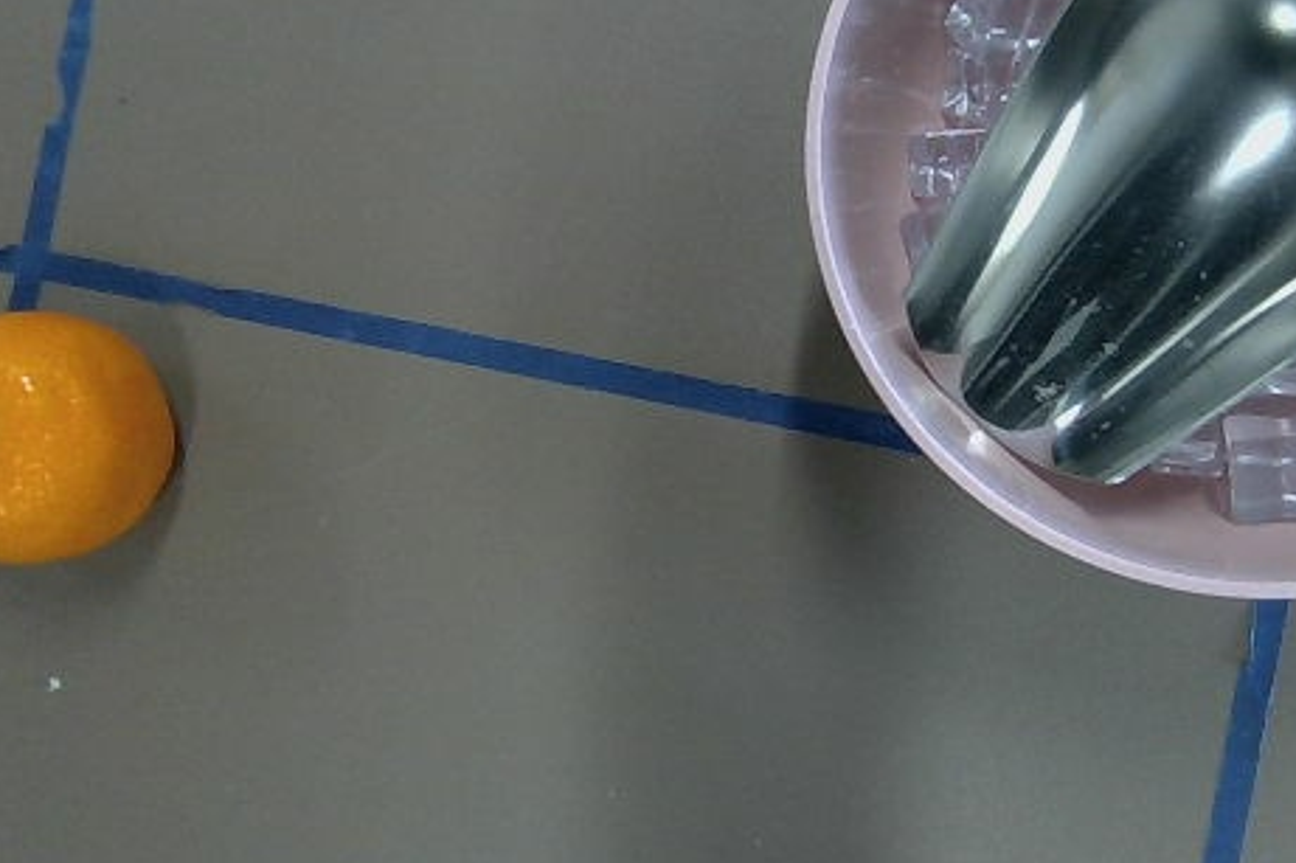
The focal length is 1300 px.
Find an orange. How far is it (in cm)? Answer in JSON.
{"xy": [29, 425], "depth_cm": 36.6}
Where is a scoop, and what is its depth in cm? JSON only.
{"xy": [1246, 130], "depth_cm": 29.8}
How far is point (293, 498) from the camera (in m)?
0.41
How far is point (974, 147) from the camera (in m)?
0.35
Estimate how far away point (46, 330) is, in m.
0.38
